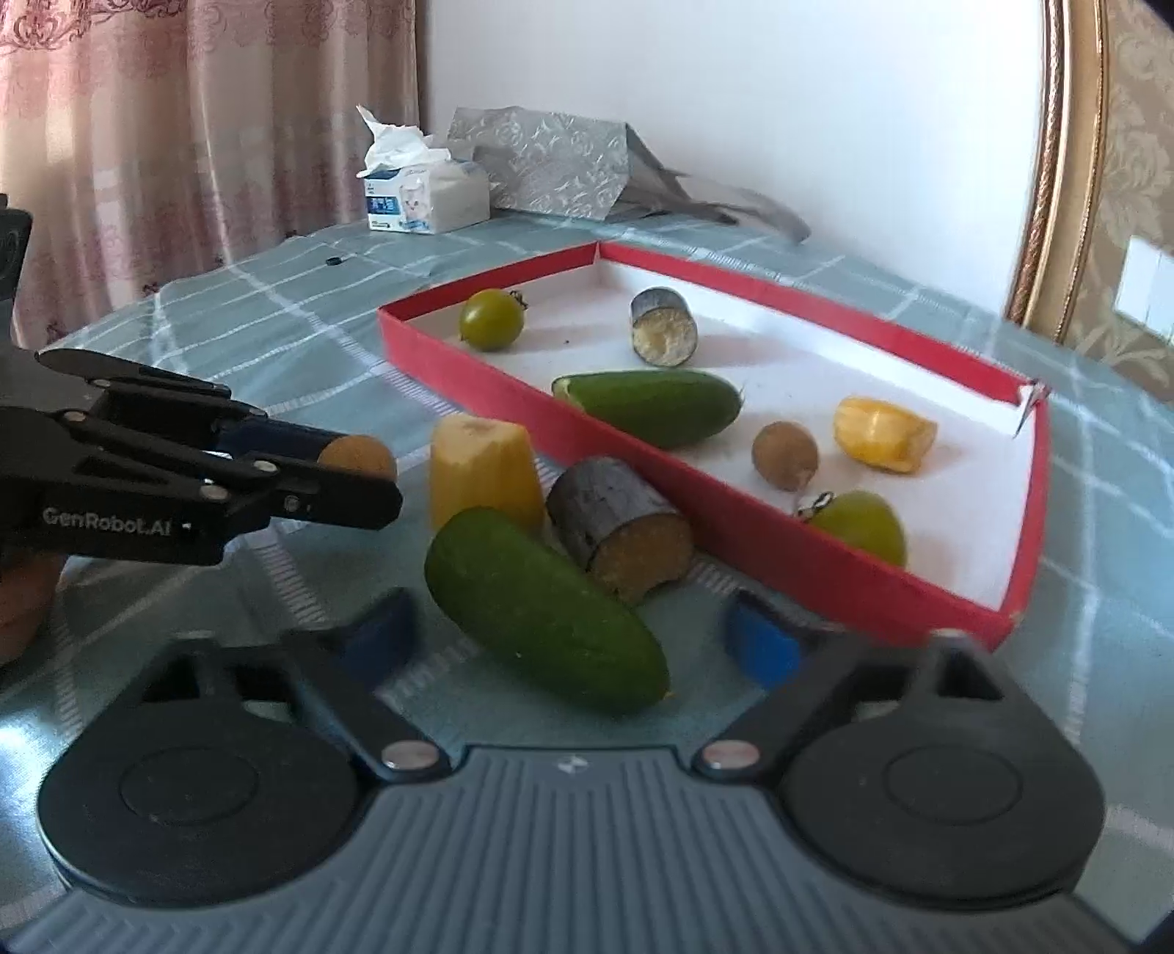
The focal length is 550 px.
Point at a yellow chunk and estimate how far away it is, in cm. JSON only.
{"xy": [483, 461], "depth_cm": 15.5}
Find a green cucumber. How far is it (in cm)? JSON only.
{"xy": [515, 597], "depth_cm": 13.4}
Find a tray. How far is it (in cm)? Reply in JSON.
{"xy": [797, 352], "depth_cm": 29.8}
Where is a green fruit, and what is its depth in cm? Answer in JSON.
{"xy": [858, 518], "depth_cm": 14.9}
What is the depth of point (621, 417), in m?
0.202
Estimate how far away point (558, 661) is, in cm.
12.5
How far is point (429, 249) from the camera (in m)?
0.504
